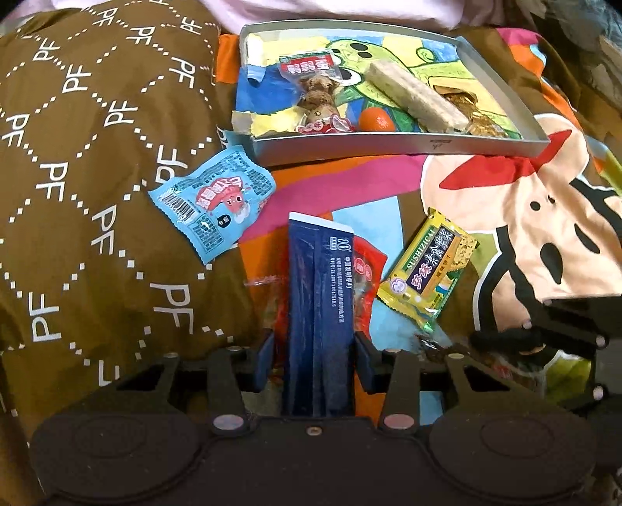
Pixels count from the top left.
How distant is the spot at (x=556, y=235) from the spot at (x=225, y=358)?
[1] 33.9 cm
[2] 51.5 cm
1
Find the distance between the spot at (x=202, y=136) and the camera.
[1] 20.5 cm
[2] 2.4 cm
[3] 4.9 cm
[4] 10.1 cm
1
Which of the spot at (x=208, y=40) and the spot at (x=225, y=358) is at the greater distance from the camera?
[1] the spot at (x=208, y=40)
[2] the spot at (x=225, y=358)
1
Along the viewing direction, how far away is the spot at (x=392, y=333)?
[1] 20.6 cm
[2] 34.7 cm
1
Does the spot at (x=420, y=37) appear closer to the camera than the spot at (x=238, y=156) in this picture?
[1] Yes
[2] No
2
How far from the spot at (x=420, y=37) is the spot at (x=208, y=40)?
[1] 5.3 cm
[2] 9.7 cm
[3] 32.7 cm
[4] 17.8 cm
3
